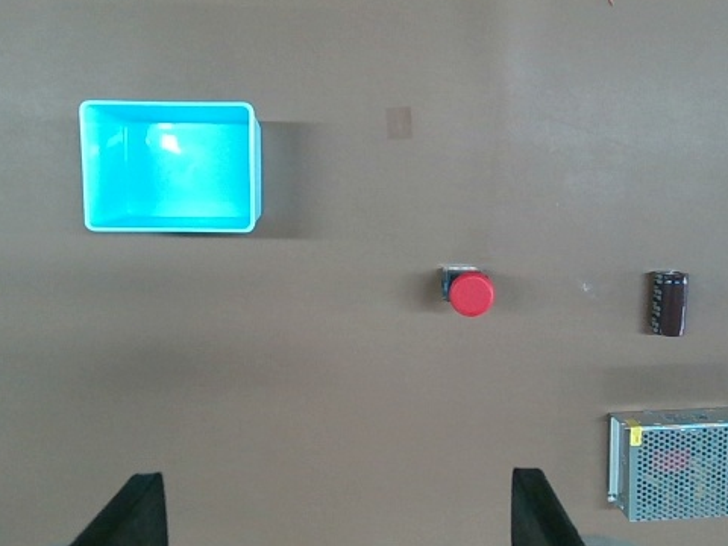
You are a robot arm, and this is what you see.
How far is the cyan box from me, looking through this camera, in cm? 53.5
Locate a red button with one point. (470,294)
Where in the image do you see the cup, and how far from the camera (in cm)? Not found.
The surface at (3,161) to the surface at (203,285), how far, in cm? 22.3
